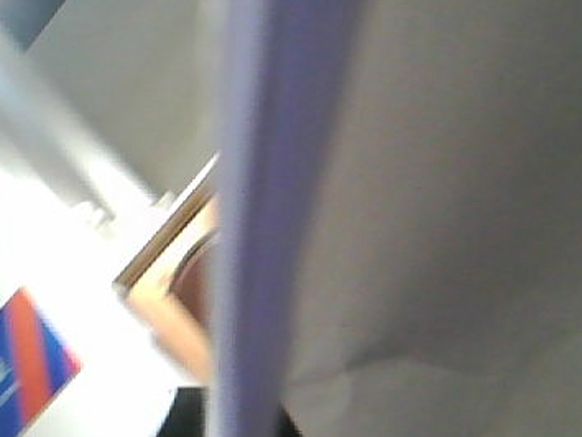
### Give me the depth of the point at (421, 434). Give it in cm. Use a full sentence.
The point at (421, 434) lies at roughly 40.3cm from the camera.

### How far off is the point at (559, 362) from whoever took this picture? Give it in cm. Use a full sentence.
The distance from the camera to the point at (559, 362) comes out to 40.1cm.

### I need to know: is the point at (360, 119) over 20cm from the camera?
yes

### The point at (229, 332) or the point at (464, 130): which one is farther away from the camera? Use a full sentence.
Between the point at (229, 332) and the point at (464, 130), the one lying at greater depth is the point at (464, 130).

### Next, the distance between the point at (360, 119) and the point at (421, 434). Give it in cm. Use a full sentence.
From the point at (360, 119) to the point at (421, 434) it is 15.8cm.

